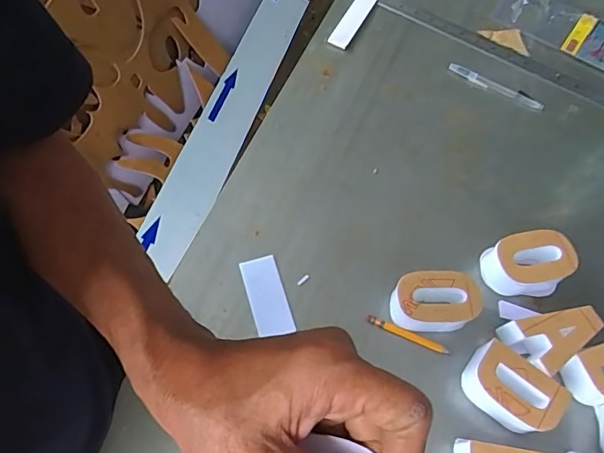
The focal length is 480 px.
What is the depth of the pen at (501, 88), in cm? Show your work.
Edge pixels: (448, 67), (543, 107)
Actual size across the line of sight ≈ 14.5 cm
Size in the image = √((543 - 448)² + (107 - 67)²) = 103 px
Distance = focal length × actual size / size in the image = 480 × 14.5 / 103 = 67.6 cm
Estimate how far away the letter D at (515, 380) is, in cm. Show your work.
Edge pixels: (469, 361), (558, 423)
Actual size across the line of sight ≈ 10.5 cm
Size in the image = √((558 - 469)² + (423 - 361)²) = 108 px
Distance = focal length × actual size / size in the image = 480 × 10.5 / 108 = 46.7 cm
